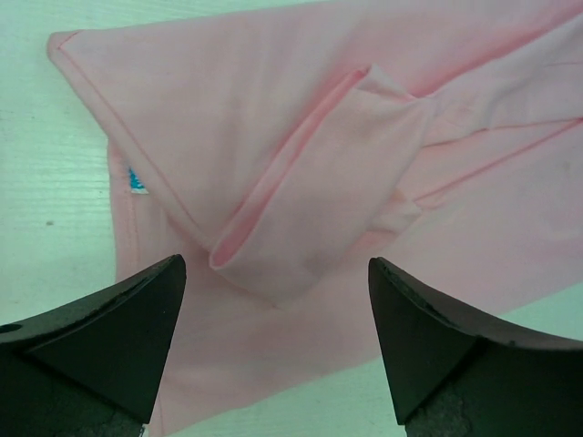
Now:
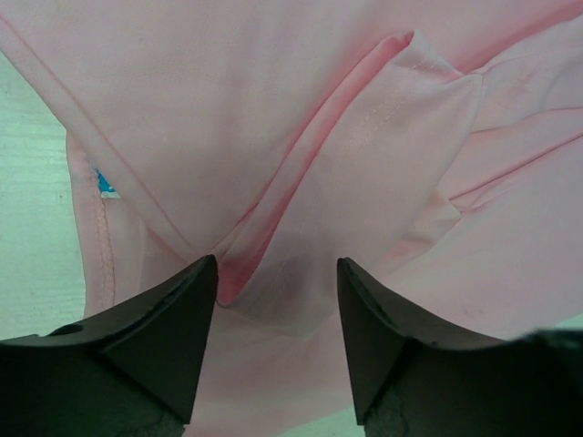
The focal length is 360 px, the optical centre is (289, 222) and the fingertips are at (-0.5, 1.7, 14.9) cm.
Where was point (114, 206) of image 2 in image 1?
[141, 199]
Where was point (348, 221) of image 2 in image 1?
[324, 212]
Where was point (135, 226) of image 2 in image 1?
[157, 214]
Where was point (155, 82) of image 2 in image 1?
[176, 104]
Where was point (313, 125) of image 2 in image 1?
[297, 136]
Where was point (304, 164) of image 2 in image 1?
[287, 164]
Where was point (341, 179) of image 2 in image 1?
[318, 178]
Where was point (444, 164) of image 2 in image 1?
[402, 167]
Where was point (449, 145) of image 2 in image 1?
[405, 152]
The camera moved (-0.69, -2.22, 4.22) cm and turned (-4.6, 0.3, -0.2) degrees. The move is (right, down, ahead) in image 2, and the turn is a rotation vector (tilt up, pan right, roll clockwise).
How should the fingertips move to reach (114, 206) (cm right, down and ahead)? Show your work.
Match in image 1: (141, 199)
Lens distortion: small
With the camera's turn undone = (141, 199) rotated by (4.6, -0.3, 0.2) degrees = (138, 169)
Shift in y = 169 − 206 = -37 px
Pixels from centre = 169 − 222 = -53 px
Depth = (focal length × move down − pixels from centre × move ahead) / shift = (360 × (-2.22) − (-53) × 4.22) / (-37) = (-799.2 − (-223.66)) / (-37) = -575.54 / (-37) = 15.6 cm
Right of the camera = (x − centre x) × depth / focal length = (114 − 289) × 15.6 / 360 = -7.6 cm
Down from the camera = (y − centre y) × depth / focal length = (206 − 222) × 15.6 / 360 = -0.7 cm
Offset = (right, down, depth) − fingertips = (-7.6, -0.7, 15.6) − (-0.5, 1.7, 14.9) = (-7.1, -2.4, 0.7) cm
Between the fingers? no
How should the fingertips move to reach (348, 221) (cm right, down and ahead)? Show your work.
Match in image 1: (324, 212)
Lens distortion: small
With the camera's turn undone = (324, 212) rotated by (4.6, -0.3, 0.2) degrees = (322, 183)
Shift in y = 183 − 221 = -38 px
Pixels from centre = 183 − 222 = -39 px
Depth = (focal length × move down − pixels from centre × move ahead) / shift = (360 × (-2.22) − (-39) × 4.22) / (-38) = (-799.2 − (-164.58)) / (-38) = -634.62 / (-38) = 16.7 cm
Right of the camera = (x − centre x) × depth / focal length = (348 − 289) × 16.7 / 360 = 2.7 cm
Down from the camera = (y − centre y) × depth / focal length = (221 − 222) × 16.7 / 360 = 0.0 cm
Offset = (right, down, depth) − fingertips = (2.7, 0.0, 16.7) − (-0.5, 1.7, 14.9) = (3.2, -1.7, 1.8) cm
Between the fingers? no
